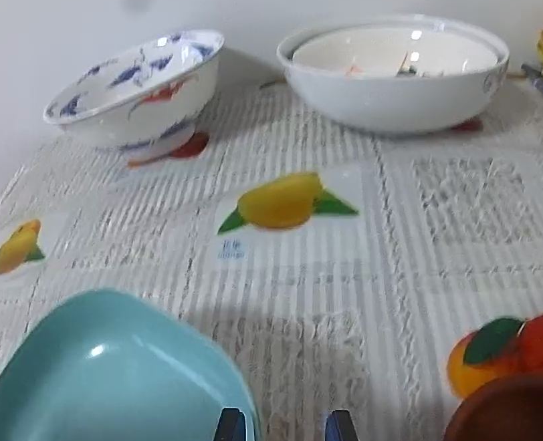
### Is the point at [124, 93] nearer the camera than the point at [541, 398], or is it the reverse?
point at [541, 398]

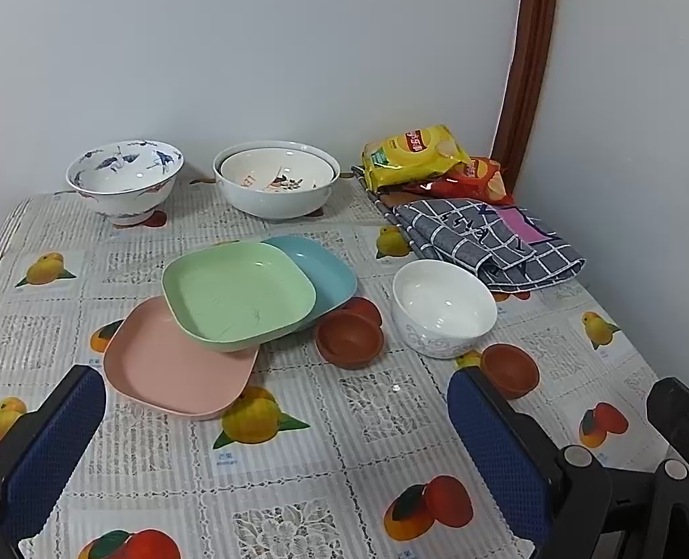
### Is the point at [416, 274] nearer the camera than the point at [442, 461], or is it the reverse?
point at [442, 461]

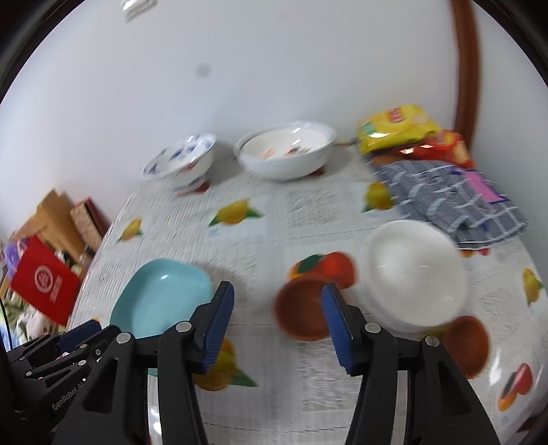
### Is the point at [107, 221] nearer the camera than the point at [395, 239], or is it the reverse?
point at [395, 239]

